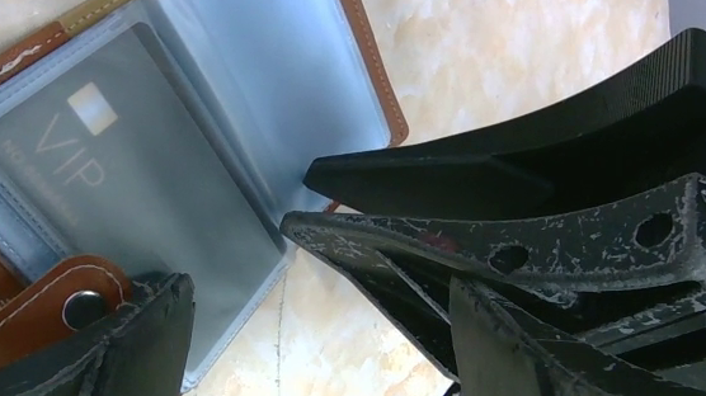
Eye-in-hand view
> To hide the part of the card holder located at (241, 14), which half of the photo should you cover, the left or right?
left
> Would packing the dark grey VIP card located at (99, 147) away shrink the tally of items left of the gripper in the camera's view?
yes
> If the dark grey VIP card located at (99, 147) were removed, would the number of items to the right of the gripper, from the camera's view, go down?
no
